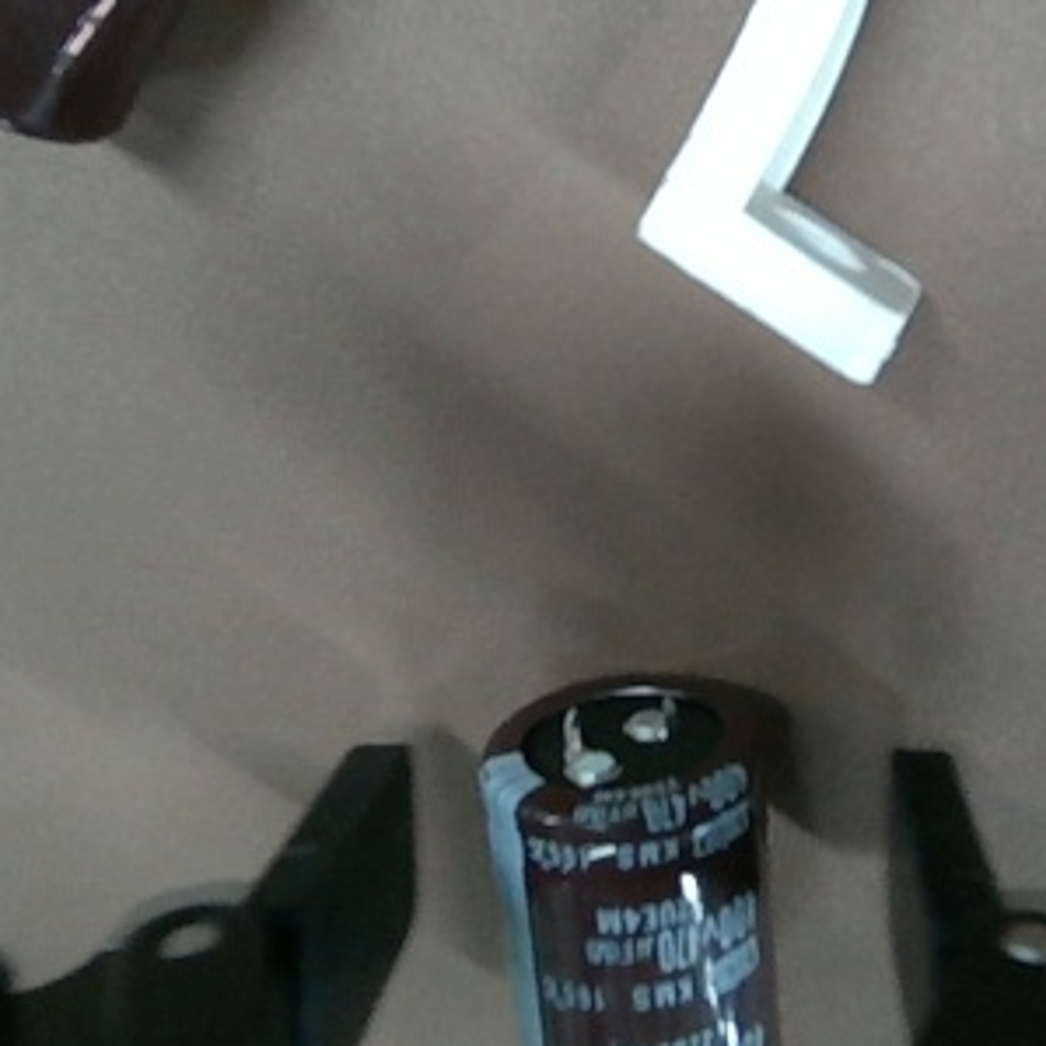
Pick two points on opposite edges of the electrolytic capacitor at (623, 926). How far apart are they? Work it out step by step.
Physical span ≈ 2.7 cm
Edges: (509, 930), (772, 922)
Apparent span = sqrt((772 - 509)^2 + (930 - 922)^2) = 263 px
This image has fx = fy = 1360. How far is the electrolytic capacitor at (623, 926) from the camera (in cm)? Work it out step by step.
Depth = focal length * physical span / apparent span = 1360 * 2.7 / 263 = 14.0 cm
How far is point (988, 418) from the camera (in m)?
0.149
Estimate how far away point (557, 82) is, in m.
0.143
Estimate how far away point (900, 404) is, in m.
0.149
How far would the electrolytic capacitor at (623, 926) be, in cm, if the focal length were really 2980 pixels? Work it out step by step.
Depth = focal length * physical span / apparent span = 2980 * 2.7 / 263 = 30.6 cm
